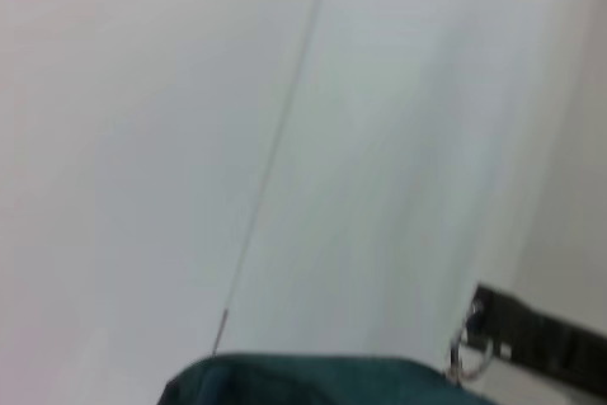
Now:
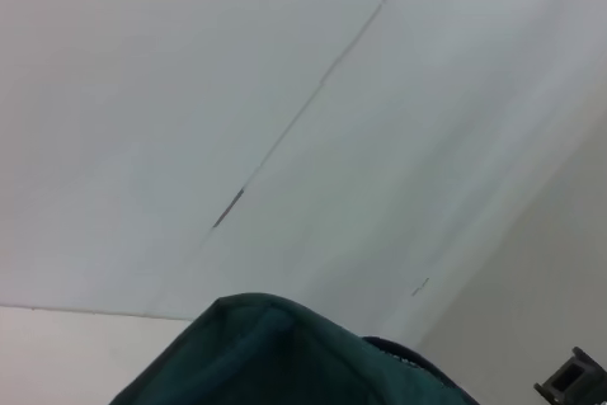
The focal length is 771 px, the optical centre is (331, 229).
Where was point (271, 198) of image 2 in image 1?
[260, 308]
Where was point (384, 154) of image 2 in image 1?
[352, 236]
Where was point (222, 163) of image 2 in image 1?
[201, 290]
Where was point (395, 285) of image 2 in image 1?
[423, 355]
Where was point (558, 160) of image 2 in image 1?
[533, 190]
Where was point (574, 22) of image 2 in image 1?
[482, 66]
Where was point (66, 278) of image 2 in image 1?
out of view
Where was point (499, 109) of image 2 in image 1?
[447, 163]
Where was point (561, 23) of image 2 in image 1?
[469, 71]
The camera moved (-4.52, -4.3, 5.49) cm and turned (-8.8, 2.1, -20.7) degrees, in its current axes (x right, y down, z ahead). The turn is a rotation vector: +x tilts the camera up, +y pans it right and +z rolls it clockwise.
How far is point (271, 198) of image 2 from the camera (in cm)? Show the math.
Match in image 1: (260, 308)
Lens distortion: small
Corrected for the turn = (260, 308) rotated by (8.8, -2.1, 20.7) degrees = (230, 157)
Shift in x = 230 - 271 = -41 px
Pixels from centre = 230 - 331 = -101 px
Depth = (focal length * move right - pixels from centre * move ahead) / shift = (771 * (-4.52) - (-101) * 5.49) / (-41) = (-3484.92 - (-554.49)) / (-41) = -2930.43 / (-41) = 71.5 cm
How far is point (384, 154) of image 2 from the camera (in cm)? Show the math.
Match in image 1: (352, 236)
Lens distortion: small
Corrected for the turn = (352, 236) rotated by (8.8, -2.1, 20.7) degrees = (342, 121)
Shift in x = 342 - 384 = -42 px
Pixels from centre = 342 - 331 = 11 px
Depth = (focal length * move right - pixels from centre * move ahead) / shift = (771 * (-4.52) - 11 * 5.49) / (-42) = (-3484.92 - 60.39) / (-42) = -3545.31 / (-42) = 84.4 cm
